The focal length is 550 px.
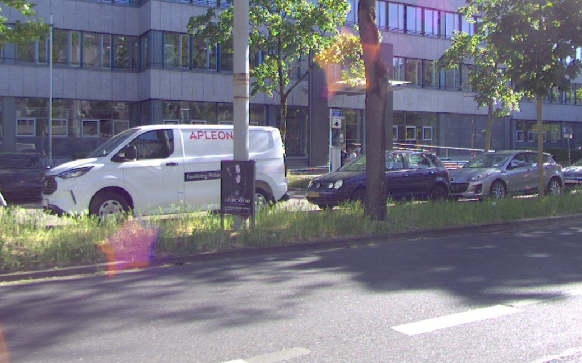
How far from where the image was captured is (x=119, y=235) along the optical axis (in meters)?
8.28

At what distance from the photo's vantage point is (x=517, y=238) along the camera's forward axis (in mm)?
9862

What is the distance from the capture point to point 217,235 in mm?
8705

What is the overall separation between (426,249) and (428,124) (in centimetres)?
3490

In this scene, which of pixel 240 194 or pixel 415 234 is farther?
pixel 415 234

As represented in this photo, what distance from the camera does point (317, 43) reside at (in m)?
21.5

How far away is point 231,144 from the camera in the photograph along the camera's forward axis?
369 inches

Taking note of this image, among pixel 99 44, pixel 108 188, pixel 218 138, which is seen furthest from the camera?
pixel 99 44

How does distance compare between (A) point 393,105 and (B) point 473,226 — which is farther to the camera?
(A) point 393,105

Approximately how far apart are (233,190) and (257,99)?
2509 cm

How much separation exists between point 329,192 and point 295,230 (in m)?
3.72

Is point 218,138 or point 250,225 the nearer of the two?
point 250,225

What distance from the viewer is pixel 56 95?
29.9 m

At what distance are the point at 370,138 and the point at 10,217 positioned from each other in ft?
21.4

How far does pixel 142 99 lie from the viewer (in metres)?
32.5

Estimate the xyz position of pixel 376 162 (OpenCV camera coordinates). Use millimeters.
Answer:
(1654, -369, 10841)

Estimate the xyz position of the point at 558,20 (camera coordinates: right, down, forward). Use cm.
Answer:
(642, -374, 1335)

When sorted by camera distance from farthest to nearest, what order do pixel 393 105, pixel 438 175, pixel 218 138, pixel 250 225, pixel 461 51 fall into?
pixel 393 105 → pixel 461 51 → pixel 438 175 → pixel 218 138 → pixel 250 225

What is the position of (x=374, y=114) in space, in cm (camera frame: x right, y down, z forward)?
(161, -125, 1070)

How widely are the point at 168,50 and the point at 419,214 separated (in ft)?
77.1

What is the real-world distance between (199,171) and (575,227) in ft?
24.4

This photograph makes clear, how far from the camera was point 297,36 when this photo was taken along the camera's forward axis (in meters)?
21.1

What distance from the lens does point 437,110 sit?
42500 mm
